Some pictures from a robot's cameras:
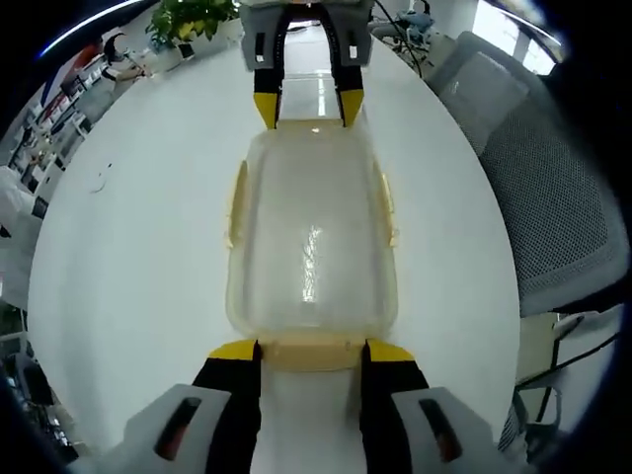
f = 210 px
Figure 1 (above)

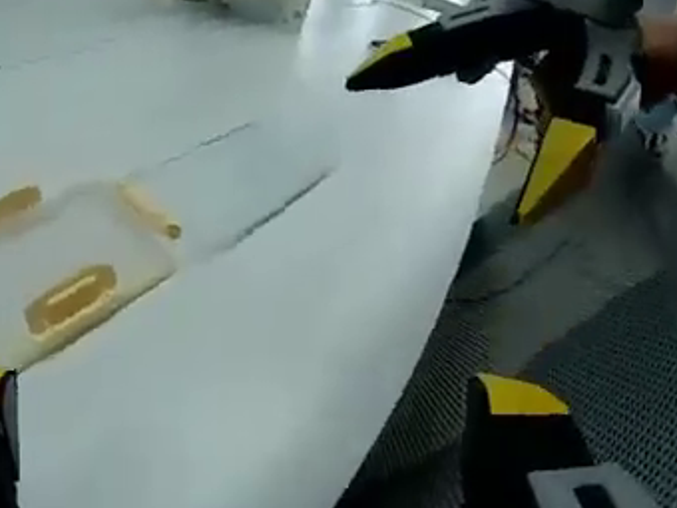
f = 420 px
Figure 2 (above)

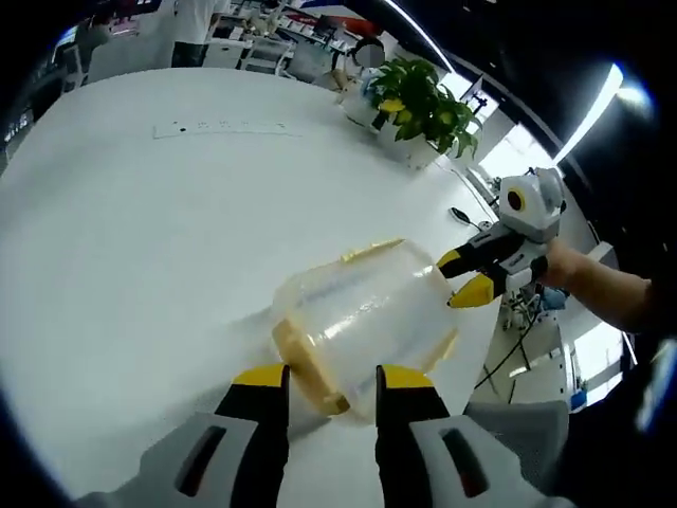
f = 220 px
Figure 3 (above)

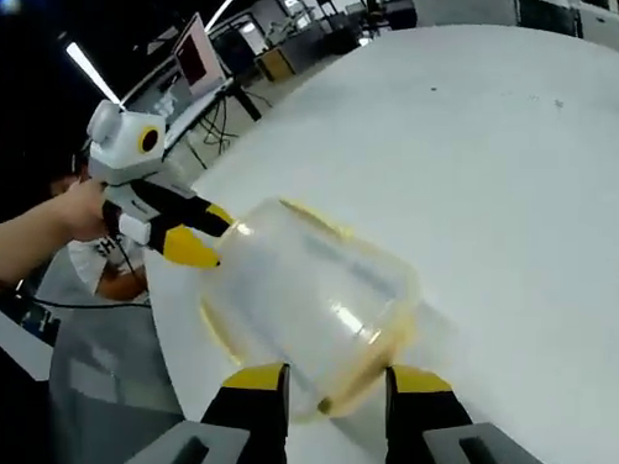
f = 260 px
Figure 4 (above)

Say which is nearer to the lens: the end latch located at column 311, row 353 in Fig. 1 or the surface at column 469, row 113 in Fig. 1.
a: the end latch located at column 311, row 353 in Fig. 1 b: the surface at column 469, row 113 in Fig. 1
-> a
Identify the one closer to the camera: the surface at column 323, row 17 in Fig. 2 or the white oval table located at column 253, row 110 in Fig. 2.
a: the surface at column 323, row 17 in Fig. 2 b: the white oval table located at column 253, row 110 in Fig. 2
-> b
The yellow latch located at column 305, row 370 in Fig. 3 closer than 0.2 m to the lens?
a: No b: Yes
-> b
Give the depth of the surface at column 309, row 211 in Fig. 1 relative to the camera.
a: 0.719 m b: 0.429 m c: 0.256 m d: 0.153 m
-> d
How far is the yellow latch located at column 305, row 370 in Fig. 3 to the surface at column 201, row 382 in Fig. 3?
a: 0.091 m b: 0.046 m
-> a
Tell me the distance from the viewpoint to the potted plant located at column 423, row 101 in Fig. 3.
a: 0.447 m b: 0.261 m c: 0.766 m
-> a
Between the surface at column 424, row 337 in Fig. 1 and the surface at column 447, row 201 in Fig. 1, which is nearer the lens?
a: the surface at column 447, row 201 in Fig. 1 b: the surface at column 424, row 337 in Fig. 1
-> b
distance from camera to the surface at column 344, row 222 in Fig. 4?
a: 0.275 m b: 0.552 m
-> a
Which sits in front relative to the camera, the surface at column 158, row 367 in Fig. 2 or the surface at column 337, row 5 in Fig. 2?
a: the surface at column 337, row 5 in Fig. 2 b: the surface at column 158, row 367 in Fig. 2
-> b
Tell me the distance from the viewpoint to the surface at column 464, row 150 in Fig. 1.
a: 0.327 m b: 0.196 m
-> b
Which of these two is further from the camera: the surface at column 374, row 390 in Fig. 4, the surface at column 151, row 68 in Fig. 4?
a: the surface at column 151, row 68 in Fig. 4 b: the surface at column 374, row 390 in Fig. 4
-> a
